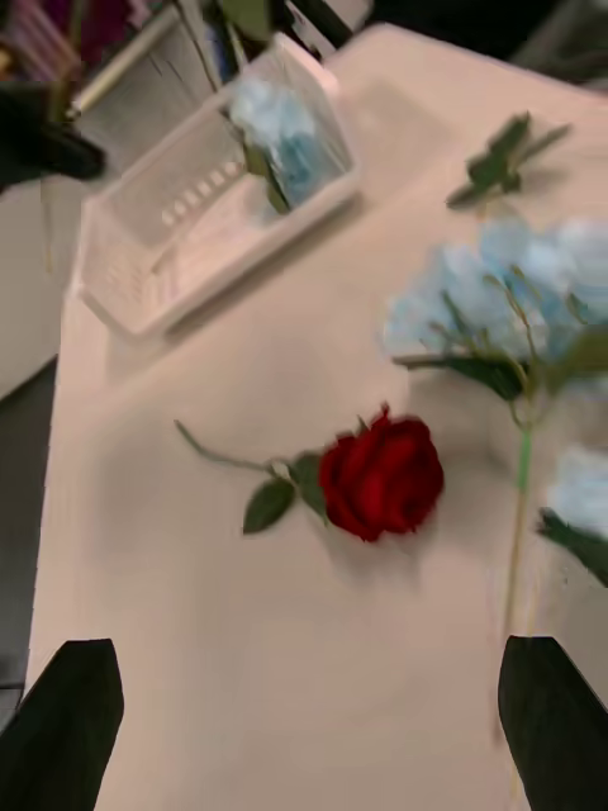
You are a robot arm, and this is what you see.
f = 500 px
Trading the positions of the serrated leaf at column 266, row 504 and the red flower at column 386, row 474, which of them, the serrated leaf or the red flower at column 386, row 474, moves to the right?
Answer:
the serrated leaf
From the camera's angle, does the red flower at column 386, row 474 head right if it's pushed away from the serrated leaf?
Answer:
yes
